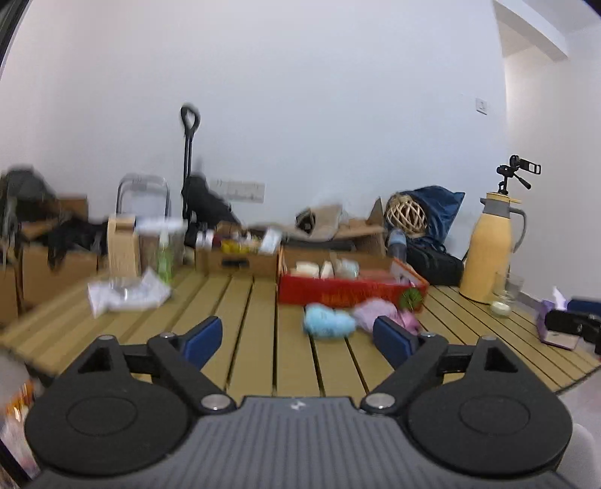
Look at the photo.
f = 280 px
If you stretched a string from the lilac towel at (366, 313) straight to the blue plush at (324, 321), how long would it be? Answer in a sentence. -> The blue plush at (324, 321) lies at a distance from the lilac towel at (366, 313) of about 3.6 in.
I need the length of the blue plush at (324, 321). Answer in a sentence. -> The estimate for the length of the blue plush at (324, 321) is 3.4 in.
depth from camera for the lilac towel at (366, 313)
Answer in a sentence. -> The lilac towel at (366, 313) sits 19.3 in from the camera.
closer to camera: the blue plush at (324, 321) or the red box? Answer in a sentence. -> Looking at the blue plush at (324, 321) and the red box, the camera sits closer to the blue plush.
